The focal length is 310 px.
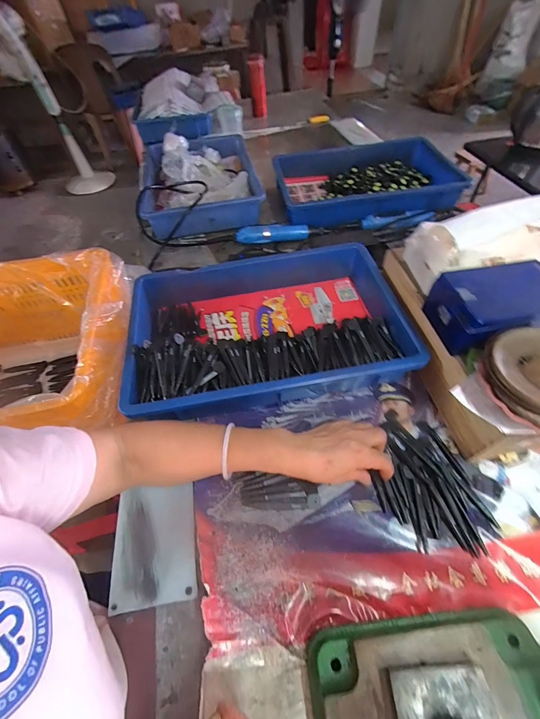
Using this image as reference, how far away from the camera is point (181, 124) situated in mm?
1038

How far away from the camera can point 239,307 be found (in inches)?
23.56

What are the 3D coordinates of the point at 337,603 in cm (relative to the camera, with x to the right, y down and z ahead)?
(7.4, 26.8, 33.8)

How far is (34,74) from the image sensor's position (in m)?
1.441

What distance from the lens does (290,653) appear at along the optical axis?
310mm

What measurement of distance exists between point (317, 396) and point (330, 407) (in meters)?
0.027

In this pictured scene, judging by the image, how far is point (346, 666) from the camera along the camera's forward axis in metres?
0.286

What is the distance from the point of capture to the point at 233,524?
15.11 inches

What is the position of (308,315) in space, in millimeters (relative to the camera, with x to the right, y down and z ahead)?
(73, -84, 583)

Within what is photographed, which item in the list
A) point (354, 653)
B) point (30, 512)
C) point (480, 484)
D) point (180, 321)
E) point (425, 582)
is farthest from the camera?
point (180, 321)

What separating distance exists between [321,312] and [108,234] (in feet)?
5.406

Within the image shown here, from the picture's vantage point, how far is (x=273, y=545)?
364mm

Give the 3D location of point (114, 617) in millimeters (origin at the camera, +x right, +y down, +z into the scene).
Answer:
(-167, 278, 330)

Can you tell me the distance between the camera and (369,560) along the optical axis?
356 millimetres

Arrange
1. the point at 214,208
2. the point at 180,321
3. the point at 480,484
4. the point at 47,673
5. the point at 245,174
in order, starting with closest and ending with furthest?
1. the point at 47,673
2. the point at 480,484
3. the point at 180,321
4. the point at 214,208
5. the point at 245,174

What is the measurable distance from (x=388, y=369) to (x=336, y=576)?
10.21 inches

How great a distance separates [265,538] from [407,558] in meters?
0.164

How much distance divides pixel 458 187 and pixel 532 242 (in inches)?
14.75

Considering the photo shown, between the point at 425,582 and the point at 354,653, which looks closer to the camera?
the point at 354,653

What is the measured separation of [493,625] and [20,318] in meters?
0.898

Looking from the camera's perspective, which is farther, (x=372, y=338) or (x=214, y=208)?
(x=214, y=208)

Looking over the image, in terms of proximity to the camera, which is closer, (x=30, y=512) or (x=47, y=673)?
(x=47, y=673)

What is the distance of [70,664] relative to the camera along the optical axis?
0.683 feet
